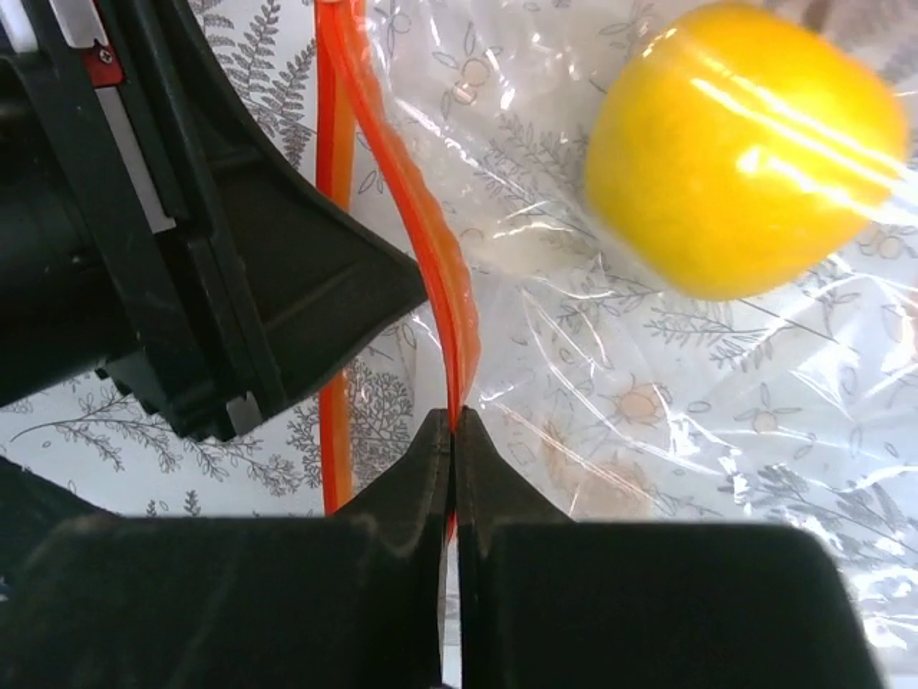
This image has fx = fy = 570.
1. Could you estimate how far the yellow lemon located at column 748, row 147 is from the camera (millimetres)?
Roughly 137 millimetres.
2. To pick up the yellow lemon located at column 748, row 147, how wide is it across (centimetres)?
Roughly 7.4 centimetres.
